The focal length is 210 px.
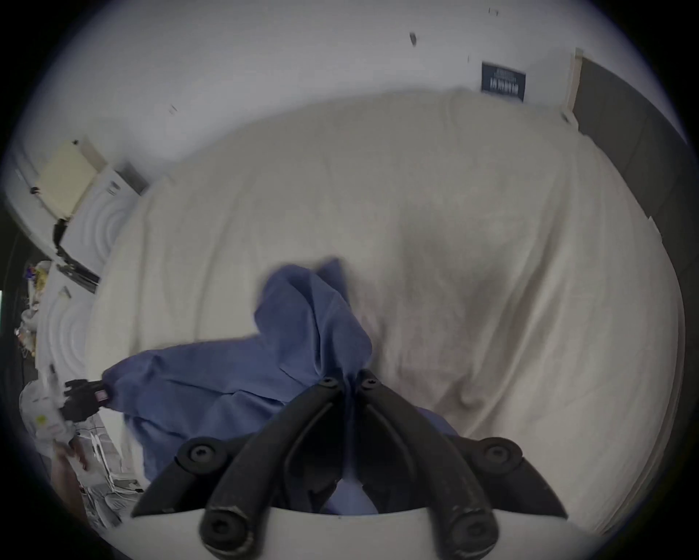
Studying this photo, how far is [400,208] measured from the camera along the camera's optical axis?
8.76 inches

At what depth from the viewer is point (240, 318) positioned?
0.689ft

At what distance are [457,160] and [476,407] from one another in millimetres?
303

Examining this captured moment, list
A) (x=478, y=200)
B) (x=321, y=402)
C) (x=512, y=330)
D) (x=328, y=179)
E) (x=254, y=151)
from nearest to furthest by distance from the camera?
(x=321, y=402) → (x=512, y=330) → (x=478, y=200) → (x=328, y=179) → (x=254, y=151)

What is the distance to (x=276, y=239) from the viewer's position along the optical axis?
0.806 ft

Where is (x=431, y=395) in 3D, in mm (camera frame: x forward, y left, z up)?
(141, -66, -92)

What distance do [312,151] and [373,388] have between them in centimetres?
38.1

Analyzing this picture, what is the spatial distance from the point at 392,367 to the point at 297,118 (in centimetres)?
63.9

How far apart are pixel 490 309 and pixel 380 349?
104 mm

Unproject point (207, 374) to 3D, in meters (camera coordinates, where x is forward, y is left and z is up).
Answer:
(0.178, 0.156, -0.104)

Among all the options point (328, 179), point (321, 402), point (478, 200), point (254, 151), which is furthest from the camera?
point (254, 151)

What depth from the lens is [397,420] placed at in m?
0.062

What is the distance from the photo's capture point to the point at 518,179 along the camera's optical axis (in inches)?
7.95

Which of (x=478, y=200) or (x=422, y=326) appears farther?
(x=478, y=200)

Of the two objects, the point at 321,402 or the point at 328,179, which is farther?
the point at 328,179

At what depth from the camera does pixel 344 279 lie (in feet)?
0.656

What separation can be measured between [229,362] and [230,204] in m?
0.270

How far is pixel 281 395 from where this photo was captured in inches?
6.17

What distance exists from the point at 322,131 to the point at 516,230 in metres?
0.404

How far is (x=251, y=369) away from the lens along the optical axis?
0.172m

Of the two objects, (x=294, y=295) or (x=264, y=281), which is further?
(x=264, y=281)

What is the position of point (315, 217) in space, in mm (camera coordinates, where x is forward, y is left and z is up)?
(245, 41, 77)

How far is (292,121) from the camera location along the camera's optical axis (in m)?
0.452
